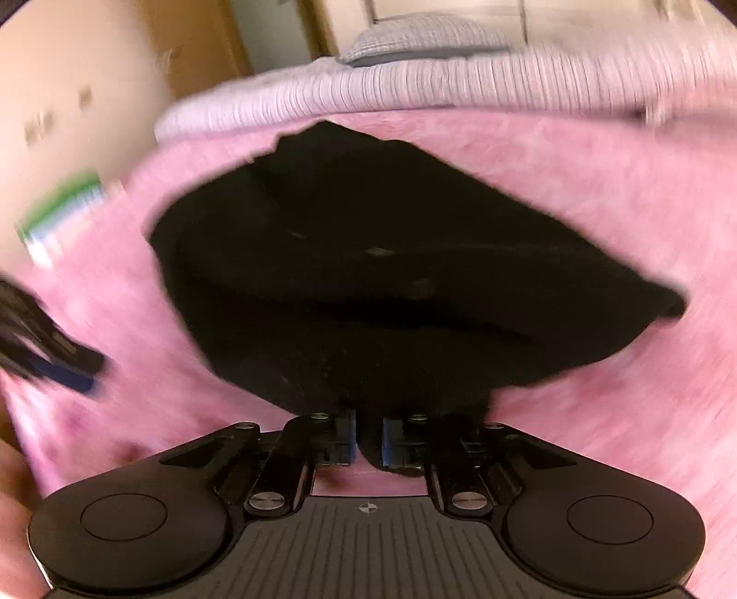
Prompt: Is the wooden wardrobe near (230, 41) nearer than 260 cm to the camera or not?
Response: yep

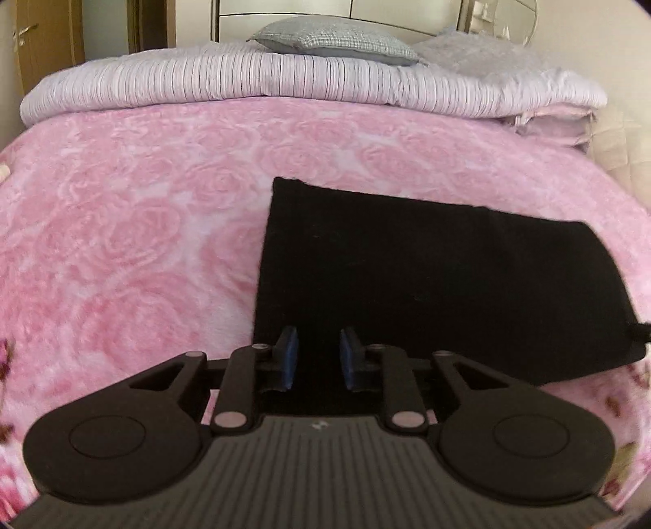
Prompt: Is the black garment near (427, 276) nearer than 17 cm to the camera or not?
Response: nope

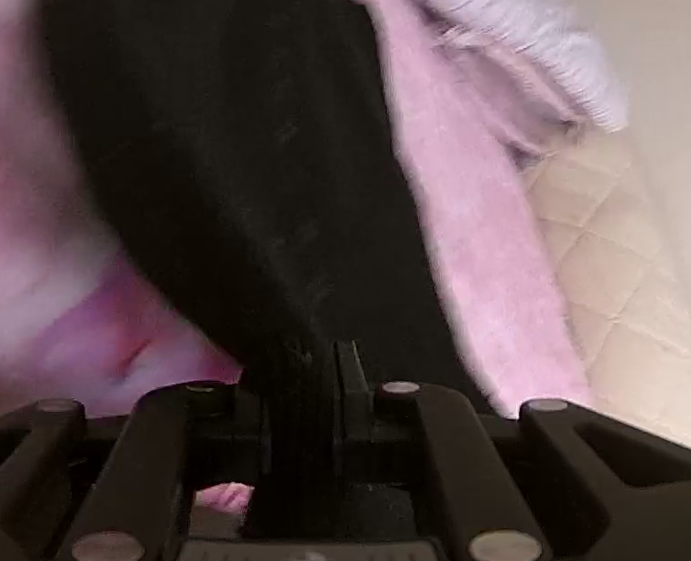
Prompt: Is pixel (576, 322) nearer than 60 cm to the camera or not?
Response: nope

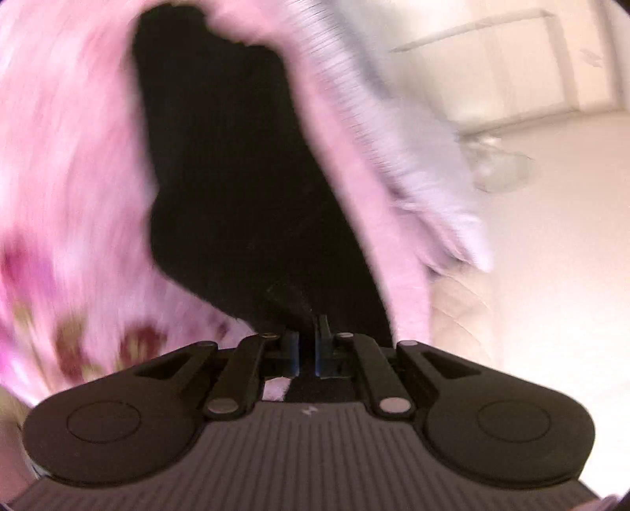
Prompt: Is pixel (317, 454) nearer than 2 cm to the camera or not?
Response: nope

